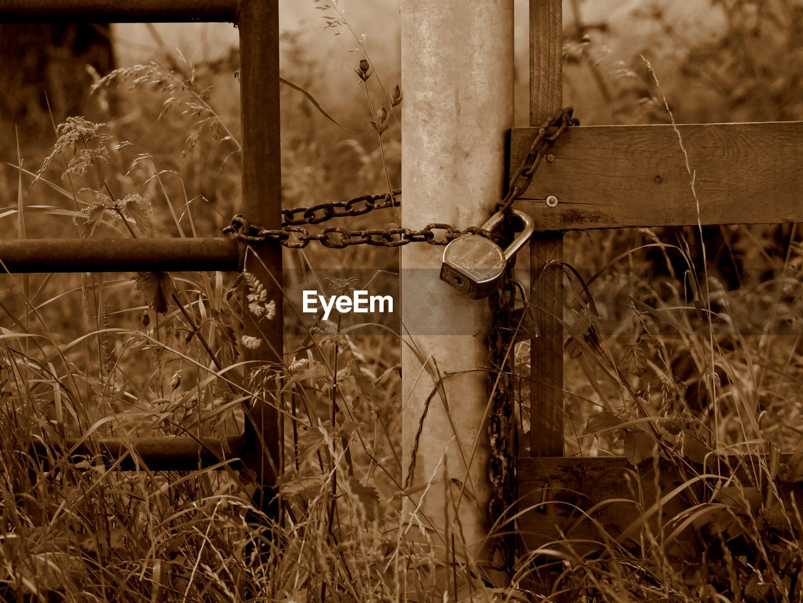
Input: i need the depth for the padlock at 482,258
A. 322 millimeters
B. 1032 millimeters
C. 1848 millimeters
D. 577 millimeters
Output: B. 1032 millimeters
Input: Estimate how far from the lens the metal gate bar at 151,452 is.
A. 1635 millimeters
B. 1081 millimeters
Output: B. 1081 millimeters
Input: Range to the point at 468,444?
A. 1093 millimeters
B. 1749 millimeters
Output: A. 1093 millimeters
